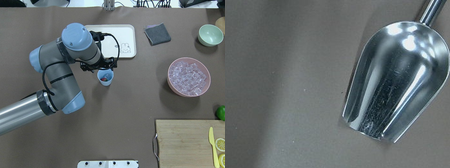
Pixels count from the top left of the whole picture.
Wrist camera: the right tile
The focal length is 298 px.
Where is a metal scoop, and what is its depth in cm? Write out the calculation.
Location: (398, 84)
Endpoints: (394, 23), (449, 69)
Apparent size = sqrt((449 - 394)^2 + (69 - 23)^2) = 72 px
True size: about 7.9 cm
Depth = focal length * true size / apparent size = 298 * 7.9 / 72 = 32.7 cm
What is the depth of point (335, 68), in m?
0.36
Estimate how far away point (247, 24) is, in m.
0.35
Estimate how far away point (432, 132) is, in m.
0.37
